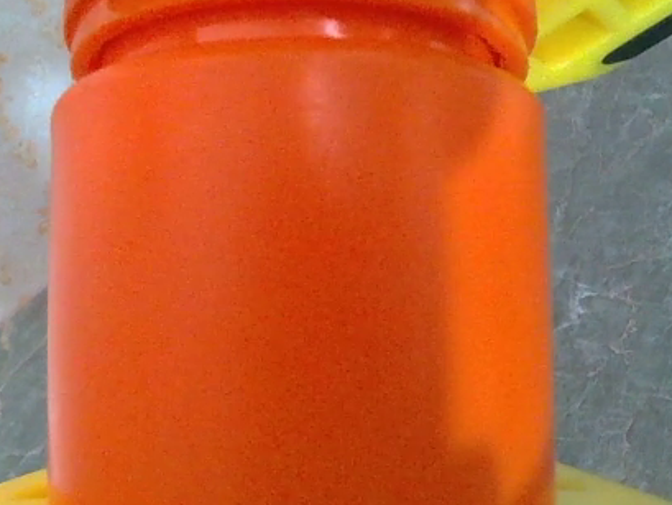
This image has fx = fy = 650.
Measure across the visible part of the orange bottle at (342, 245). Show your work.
Real size ≈ 4.8 cm
Edge pixels: (53, 245), (547, 245)
Size in the image = 547 - 53 = 494 px
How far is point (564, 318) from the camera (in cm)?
32.8
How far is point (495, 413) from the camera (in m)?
0.056
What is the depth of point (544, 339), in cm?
6.3
